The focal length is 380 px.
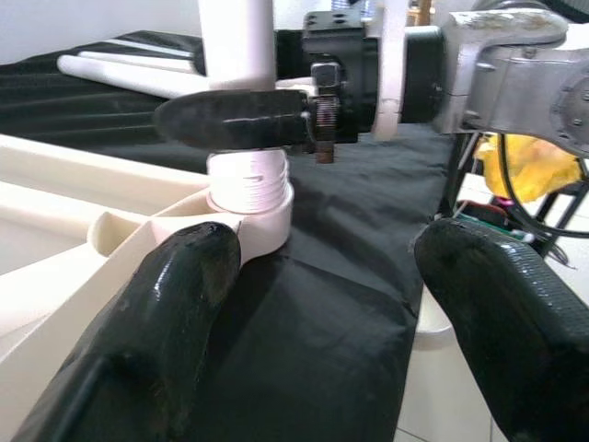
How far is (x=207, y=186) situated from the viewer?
27.3 cm

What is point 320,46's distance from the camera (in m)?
0.17

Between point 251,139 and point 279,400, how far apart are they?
0.14 meters

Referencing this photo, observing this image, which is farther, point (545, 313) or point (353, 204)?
point (353, 204)

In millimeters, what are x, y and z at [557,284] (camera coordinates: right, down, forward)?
(45, 12, 64)

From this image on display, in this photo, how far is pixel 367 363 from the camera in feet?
0.72

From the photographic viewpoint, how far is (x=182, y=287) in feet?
0.22

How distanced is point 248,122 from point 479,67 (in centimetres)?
11.0

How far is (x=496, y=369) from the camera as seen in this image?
0.226 feet

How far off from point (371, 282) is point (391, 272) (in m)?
0.02

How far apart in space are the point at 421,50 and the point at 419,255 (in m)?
0.12

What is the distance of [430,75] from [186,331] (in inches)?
6.34

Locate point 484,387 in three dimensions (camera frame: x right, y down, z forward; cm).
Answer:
(3.7, 3.4, 7.3)

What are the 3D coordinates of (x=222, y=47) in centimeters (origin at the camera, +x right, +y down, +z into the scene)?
(-3.6, -8.1, 17.5)

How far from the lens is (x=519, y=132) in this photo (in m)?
0.18

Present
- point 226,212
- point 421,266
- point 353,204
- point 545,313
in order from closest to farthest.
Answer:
point 545,313
point 421,266
point 226,212
point 353,204

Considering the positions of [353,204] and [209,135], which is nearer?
[209,135]

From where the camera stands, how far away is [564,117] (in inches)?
6.60

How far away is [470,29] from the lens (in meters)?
0.16

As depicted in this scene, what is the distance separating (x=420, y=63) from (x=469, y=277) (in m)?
0.13

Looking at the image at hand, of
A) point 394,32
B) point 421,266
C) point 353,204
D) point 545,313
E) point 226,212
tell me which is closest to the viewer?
point 545,313

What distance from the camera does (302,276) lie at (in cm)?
27.2
